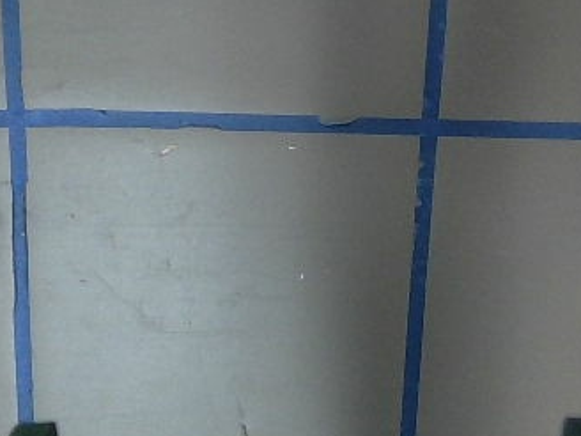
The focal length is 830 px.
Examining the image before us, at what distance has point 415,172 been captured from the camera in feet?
1.619

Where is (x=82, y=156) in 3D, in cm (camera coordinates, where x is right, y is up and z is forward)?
(-12.3, 3.6, 48.4)

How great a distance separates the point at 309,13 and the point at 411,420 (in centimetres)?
25.8

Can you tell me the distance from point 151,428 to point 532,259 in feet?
0.845

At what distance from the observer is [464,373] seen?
52.0 cm

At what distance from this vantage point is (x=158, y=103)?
18.88 inches

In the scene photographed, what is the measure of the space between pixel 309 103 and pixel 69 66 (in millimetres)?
139

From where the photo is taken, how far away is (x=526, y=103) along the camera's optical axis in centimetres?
48.7

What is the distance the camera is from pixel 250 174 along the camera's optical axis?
19.29 inches

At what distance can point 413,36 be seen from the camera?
47.7cm

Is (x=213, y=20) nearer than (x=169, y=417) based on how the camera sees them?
Yes

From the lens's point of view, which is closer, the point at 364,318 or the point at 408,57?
the point at 408,57

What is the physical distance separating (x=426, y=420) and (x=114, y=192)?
241 mm

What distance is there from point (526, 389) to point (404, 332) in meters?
0.086

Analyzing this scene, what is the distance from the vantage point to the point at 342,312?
50.9cm

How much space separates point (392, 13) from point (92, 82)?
0.575ft

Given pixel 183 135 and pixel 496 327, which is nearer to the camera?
pixel 183 135

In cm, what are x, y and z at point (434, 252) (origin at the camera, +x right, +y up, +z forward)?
(8.7, -2.1, 50.4)

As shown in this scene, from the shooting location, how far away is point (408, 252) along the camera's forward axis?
50.3cm

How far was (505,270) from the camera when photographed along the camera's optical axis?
508 millimetres

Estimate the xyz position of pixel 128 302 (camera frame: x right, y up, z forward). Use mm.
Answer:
(-99, -52, 503)
